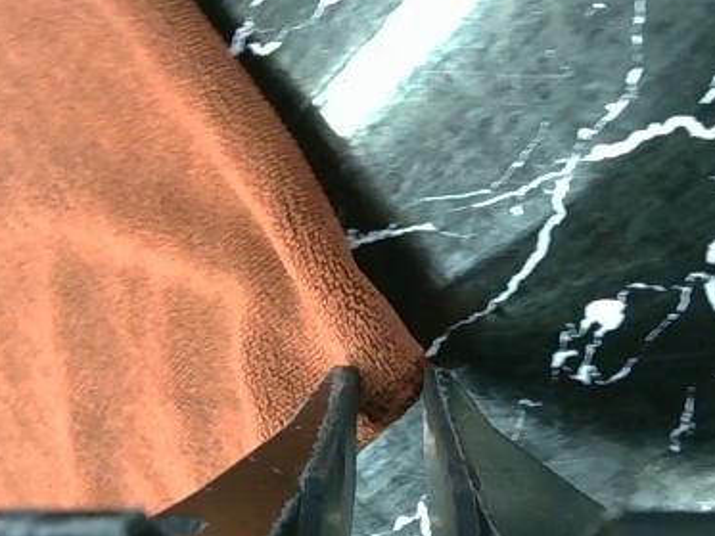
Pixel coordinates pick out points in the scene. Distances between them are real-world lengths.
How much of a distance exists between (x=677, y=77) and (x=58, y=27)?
141 millimetres

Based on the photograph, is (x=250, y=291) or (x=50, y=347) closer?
(x=250, y=291)

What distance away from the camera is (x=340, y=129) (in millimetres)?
154

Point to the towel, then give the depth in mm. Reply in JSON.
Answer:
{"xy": [25, 161], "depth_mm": 203}

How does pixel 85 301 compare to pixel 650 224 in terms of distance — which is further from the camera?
pixel 85 301

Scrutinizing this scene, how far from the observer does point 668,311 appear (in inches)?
4.96

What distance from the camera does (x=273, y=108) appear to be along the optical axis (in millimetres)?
161

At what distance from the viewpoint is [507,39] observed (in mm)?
129

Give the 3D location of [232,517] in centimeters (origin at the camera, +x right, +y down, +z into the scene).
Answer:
(-1.3, 2.5, 7.6)

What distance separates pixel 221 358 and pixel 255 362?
0.014 metres

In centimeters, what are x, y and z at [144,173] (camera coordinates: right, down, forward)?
(-4.9, -2.2, 17.8)

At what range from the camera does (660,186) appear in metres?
0.121

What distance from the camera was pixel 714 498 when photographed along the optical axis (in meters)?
0.131

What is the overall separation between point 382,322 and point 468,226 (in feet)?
0.084

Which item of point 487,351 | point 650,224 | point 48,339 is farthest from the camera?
point 48,339

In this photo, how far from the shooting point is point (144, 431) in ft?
0.669

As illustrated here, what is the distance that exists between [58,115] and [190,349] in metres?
0.067

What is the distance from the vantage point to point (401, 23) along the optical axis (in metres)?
0.139
